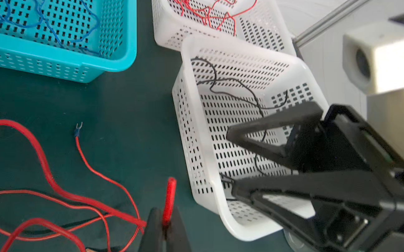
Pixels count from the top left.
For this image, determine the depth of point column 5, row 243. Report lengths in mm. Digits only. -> 192
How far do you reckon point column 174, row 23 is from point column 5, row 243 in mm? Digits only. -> 337
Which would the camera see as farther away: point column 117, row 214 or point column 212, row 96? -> point column 212, row 96
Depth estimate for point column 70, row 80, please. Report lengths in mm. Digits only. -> 279
